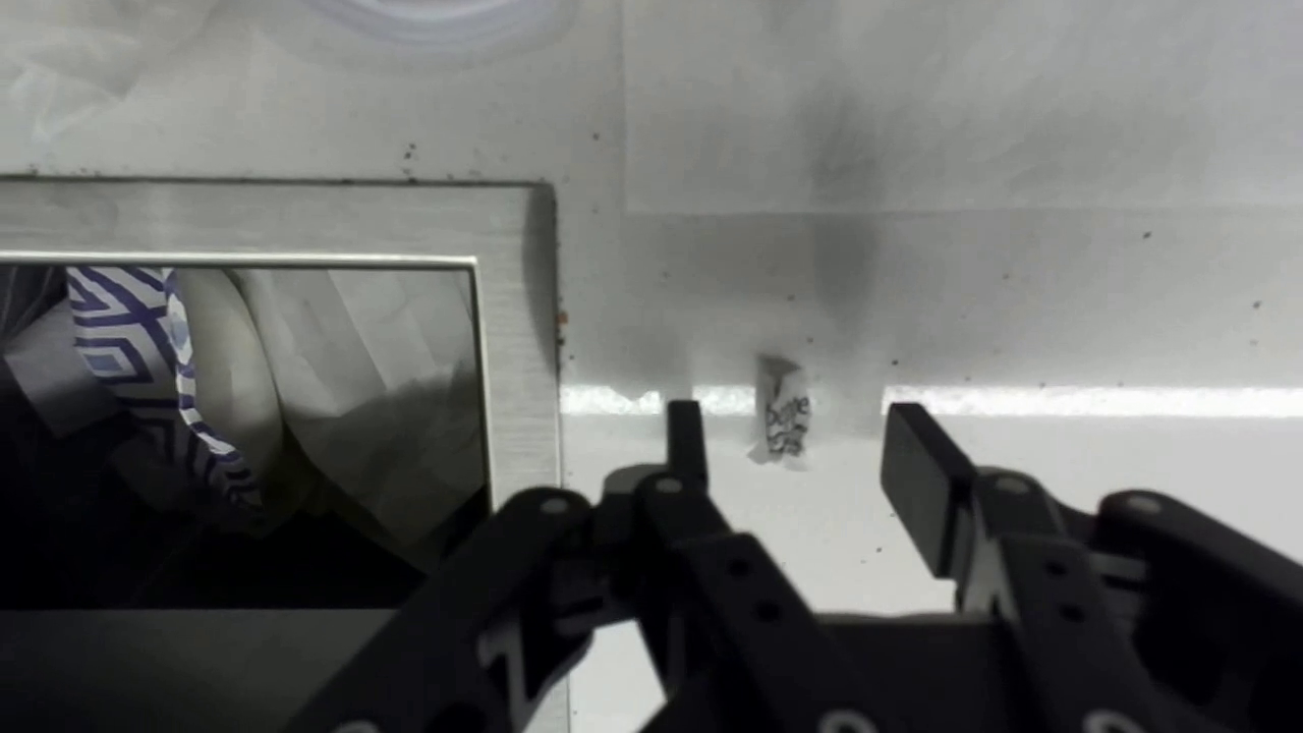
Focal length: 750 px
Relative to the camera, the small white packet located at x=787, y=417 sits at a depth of 181mm.
